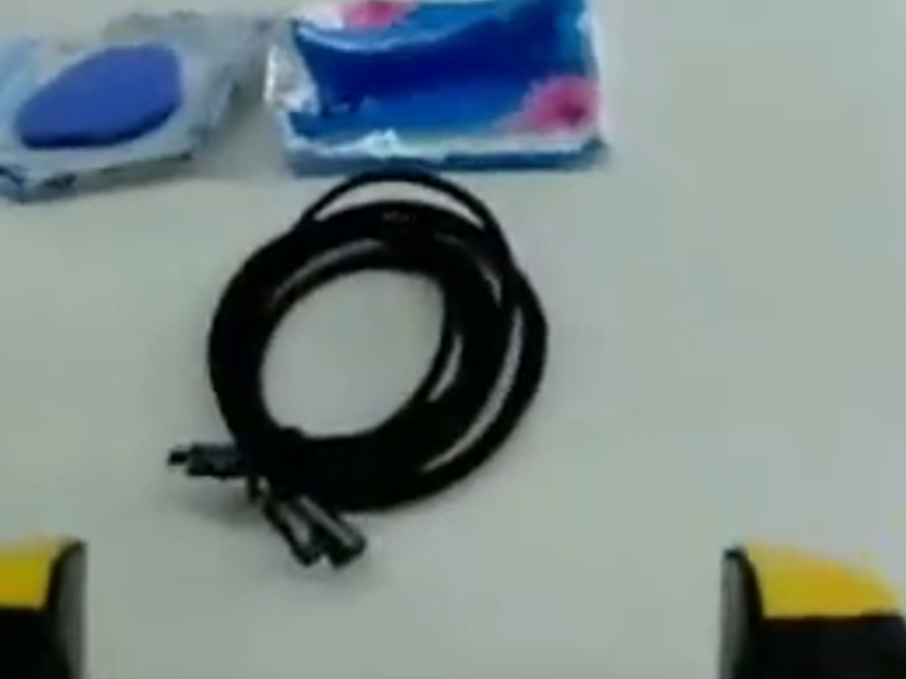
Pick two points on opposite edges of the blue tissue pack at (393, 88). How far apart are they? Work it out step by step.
Real size ≈ 13.5 cm
Edge pixels: (271, 105), (597, 62)
Apparent size = √((597 − 271)² + (105 − 62)²) = 329 px
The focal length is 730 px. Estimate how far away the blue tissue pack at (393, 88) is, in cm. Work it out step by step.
Depth = focal length × real size / apparent size = 730 × 13.5 / 329 = 30.0 cm
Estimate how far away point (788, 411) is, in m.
0.179
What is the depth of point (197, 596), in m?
0.186
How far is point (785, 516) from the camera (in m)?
0.159
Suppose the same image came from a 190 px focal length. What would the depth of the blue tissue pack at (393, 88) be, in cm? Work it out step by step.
Depth = focal length × real size / apparent size = 190 × 13.5 / 329 = 7.8 cm
